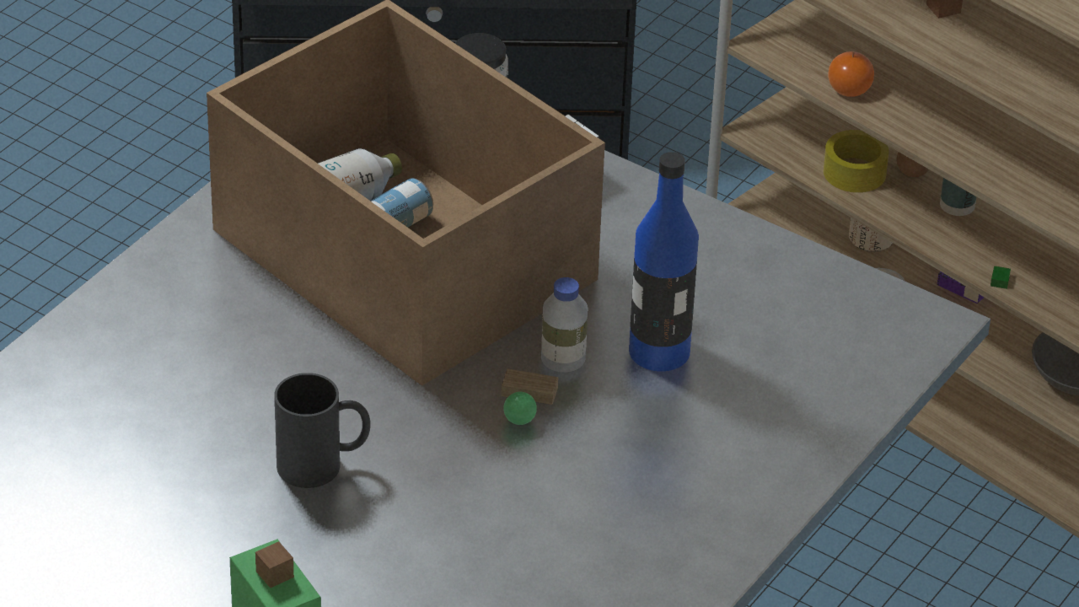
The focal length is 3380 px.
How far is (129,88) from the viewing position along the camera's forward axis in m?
6.072

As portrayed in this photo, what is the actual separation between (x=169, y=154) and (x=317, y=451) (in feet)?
6.809

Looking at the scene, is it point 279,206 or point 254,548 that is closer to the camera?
point 254,548

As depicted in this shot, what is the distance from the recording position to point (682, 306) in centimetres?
408.6

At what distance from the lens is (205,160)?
5920 millimetres

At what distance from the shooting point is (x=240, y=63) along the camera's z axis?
573.8cm

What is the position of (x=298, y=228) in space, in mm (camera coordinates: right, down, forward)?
(-297, -93, 4165)

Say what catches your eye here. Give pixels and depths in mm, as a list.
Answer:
- bottle (664, 275): 4045 mm
- cube (274, 564): 3714 mm

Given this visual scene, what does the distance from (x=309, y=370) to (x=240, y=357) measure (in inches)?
3.48

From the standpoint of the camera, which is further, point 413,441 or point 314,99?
point 314,99

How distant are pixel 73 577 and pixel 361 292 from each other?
0.527 metres

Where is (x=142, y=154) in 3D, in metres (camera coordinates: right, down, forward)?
(-0.696, -0.261, 5.928)

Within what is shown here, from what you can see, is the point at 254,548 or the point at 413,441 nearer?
the point at 254,548

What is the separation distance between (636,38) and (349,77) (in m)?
1.934

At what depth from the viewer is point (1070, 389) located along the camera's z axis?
5.189 metres

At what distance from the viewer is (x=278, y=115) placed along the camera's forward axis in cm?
428.9

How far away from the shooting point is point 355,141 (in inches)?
174.34

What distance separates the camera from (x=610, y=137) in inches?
229.95
